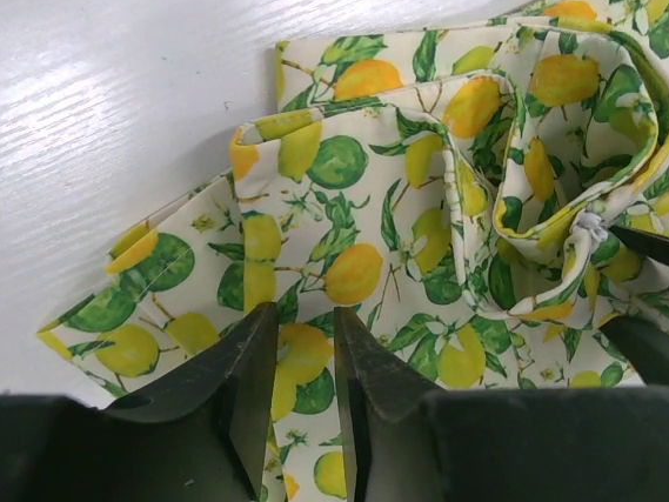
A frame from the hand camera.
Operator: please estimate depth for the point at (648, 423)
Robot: ~0.033 metres
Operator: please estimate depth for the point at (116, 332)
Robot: ~0.145 metres
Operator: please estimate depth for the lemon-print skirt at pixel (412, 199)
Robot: ~0.155 metres
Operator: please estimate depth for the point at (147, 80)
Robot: ~0.137 metres
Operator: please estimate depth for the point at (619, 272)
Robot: ~0.171 metres
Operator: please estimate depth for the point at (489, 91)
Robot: ~0.151 metres
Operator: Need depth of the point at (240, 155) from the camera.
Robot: ~0.129 metres
